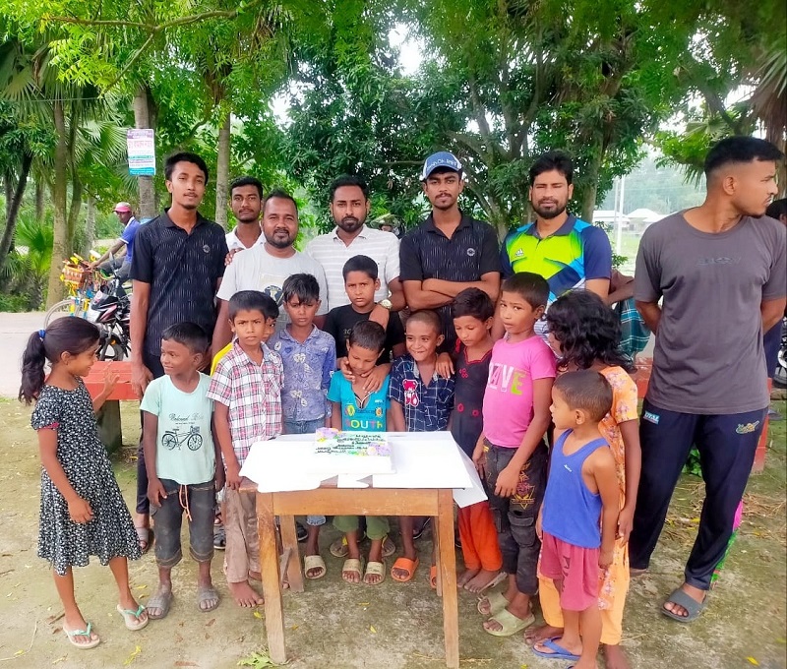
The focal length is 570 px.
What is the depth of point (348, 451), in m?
2.146
